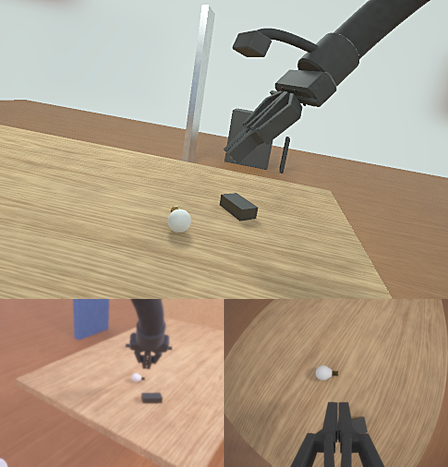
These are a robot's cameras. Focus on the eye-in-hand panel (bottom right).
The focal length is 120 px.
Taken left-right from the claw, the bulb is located 24 mm left.
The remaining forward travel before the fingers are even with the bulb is 97 mm.
